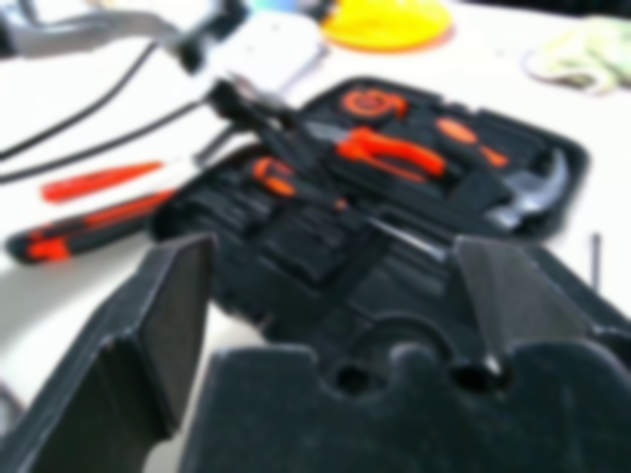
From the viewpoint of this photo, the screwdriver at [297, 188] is 0.302 meters away.
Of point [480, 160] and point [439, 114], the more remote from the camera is point [439, 114].
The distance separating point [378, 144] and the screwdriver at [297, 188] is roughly 0.084 meters.
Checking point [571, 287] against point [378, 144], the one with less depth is point [571, 287].
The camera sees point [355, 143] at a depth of 0.331 meters.
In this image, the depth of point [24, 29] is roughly 0.207 meters.
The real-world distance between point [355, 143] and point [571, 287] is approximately 0.278 meters.
